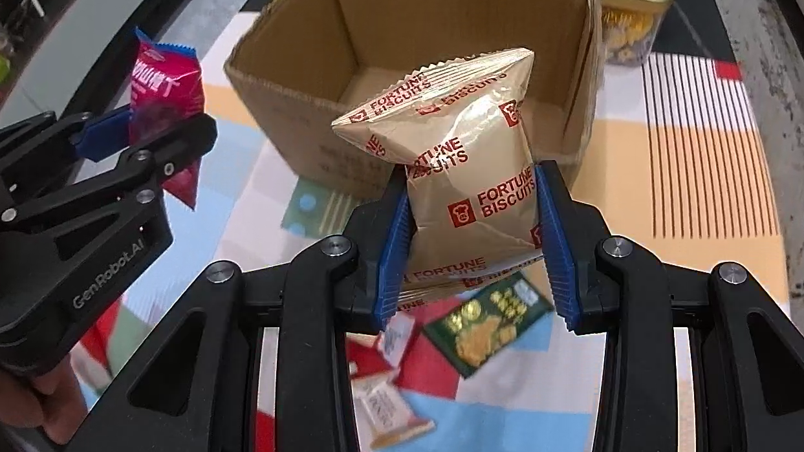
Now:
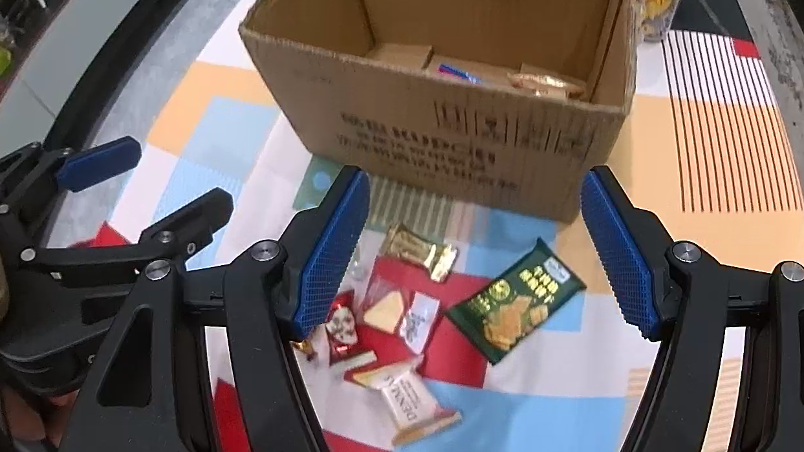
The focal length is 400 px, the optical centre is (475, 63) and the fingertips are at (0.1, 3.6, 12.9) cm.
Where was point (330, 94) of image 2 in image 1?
[309, 131]
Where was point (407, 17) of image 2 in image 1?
[388, 43]
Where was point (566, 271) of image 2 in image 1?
[535, 294]
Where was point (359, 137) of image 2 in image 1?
[339, 167]
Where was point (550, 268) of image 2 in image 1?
[520, 291]
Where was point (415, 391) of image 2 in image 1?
[391, 401]
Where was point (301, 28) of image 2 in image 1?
[283, 63]
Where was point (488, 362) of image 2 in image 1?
[460, 376]
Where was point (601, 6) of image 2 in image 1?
[574, 39]
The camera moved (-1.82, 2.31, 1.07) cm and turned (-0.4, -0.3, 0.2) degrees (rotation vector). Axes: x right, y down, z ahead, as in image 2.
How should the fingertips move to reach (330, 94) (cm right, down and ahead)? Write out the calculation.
Same point in image 1: (309, 131)
Lens distortion: too large to triangulate
Estimated depth ≈ 22.8 cm
Right of the camera ≈ -8.7 cm
Down from the camera ≈ 1.8 cm
From the fingertips = (right, down, depth) - fingertips = (-8.7, 1.8, 22.8) - (0.1, 3.6, 12.9) = (-8.8, -1.8, 9.9) cm
Between the fingers? no
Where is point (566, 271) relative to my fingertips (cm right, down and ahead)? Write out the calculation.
Same point in image 1: (535, 294)
Lens distortion: too large to triangulate
Estimated depth ≈ 25.0 cm
Right of the camera ≈ 6.5 cm
Down from the camera ≈ 14.7 cm
From the fingertips = (right, down, depth) - fingertips = (6.5, 14.7, 25.0) - (0.1, 3.6, 12.9) = (6.4, 11.1, 12.1) cm
Between the fingers? no
